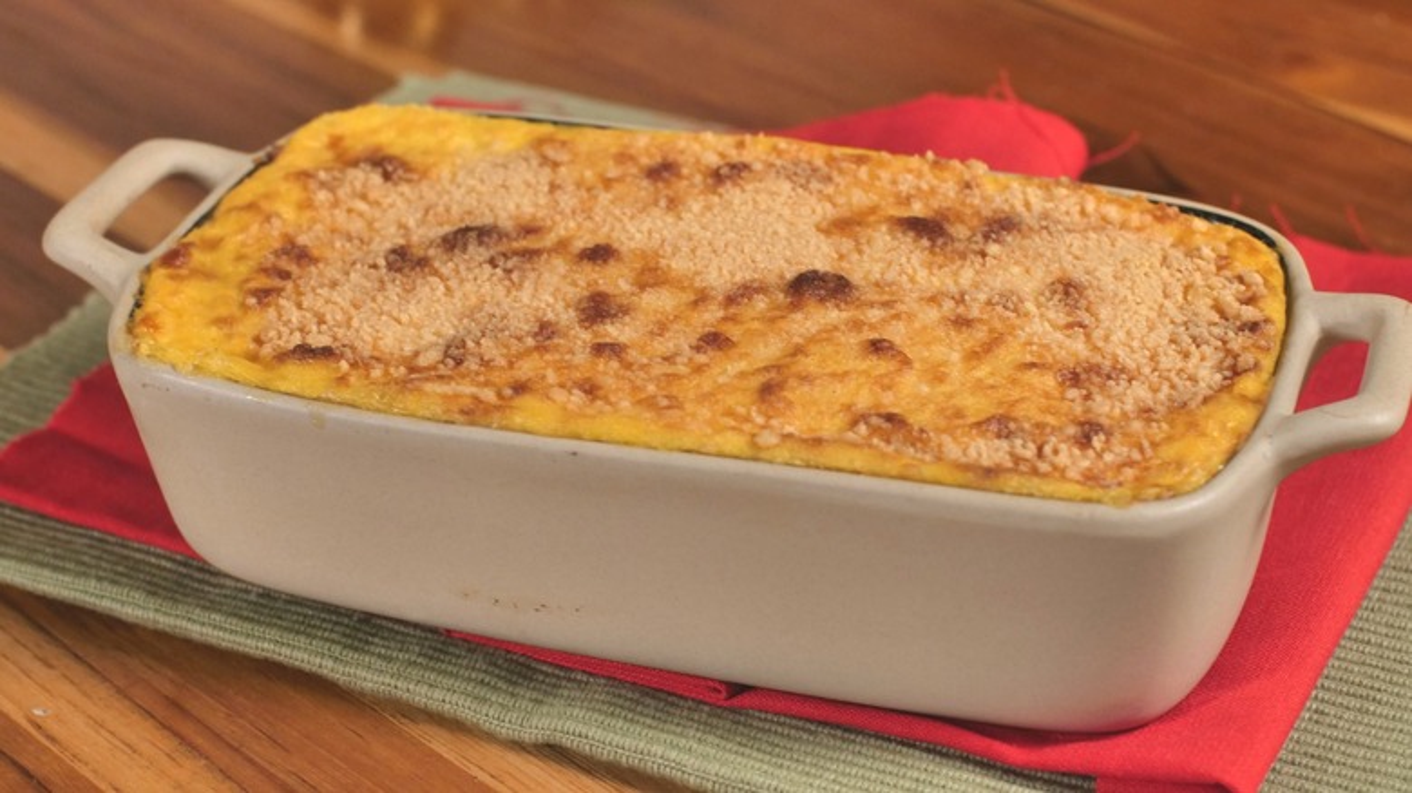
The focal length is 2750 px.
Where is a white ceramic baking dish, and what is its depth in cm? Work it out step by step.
Pixel: (730, 520)
Edges: (154, 455), (1240, 585)
Apparent size = √((1240 - 154)² + (585 - 455)²) = 1094 px
Real size ≈ 22.3 cm
Distance = focal length × real size / apparent size = 2750 × 22.3 / 1094 = 56.1 cm
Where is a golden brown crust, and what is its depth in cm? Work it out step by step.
Pixel: (730, 306)
Edges: (169, 252), (1273, 352)
Apparent size = √((1273 - 169)² + (352 - 252)²) = 1109 px
Real size ≈ 24.0 cm
Distance = focal length × real size / apparent size = 2750 × 24.0 / 1109 = 59.5 cm
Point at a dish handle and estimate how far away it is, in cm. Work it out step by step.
Pixel: (120, 194)
Edges: (58, 263), (207, 143)
Apparent size = √((207 - 58)² + (263 - 143)²) = 191 px
Real size ≈ 4.4 cm
Distance = focal length × real size / apparent size = 2750 × 4.4 / 191 = 63.4 cm
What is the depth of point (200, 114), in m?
0.822
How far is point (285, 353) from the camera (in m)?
0.581
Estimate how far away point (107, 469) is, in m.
0.659
